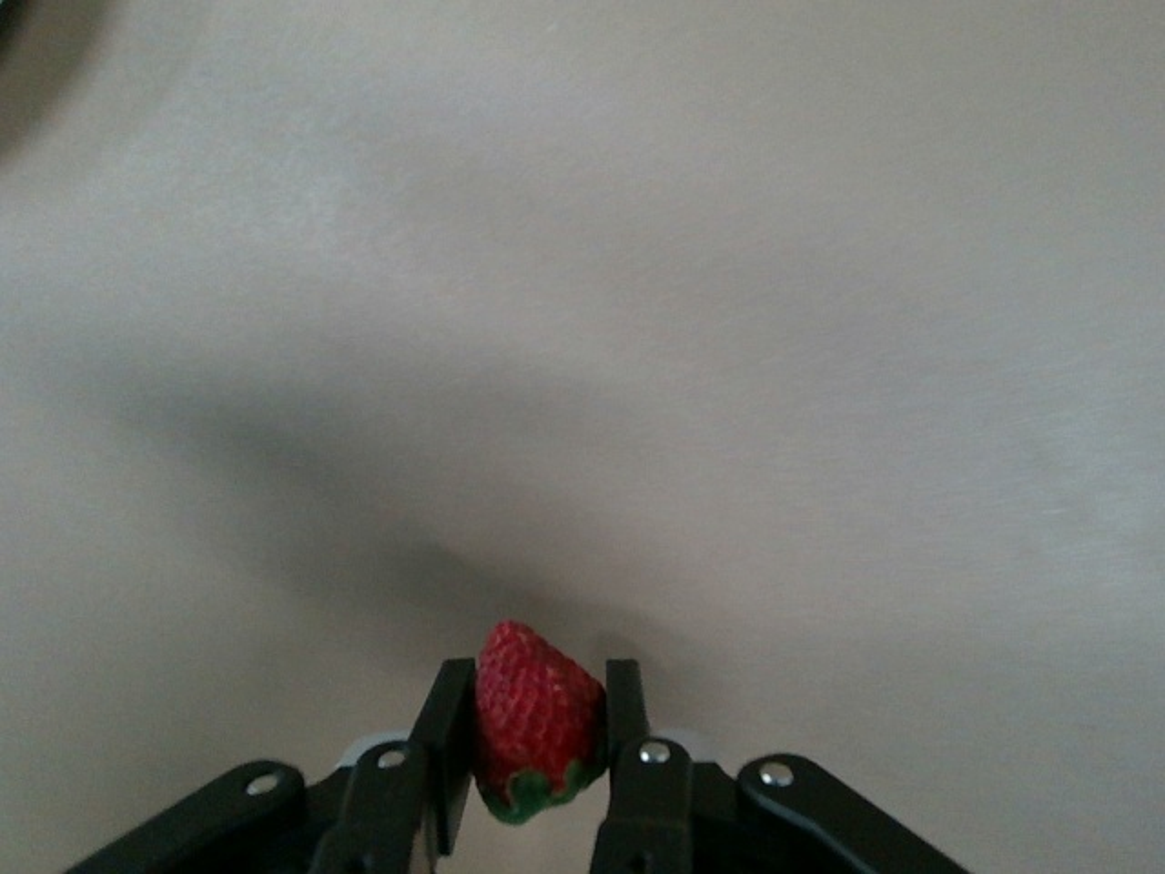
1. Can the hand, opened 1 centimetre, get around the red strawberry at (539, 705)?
Nope
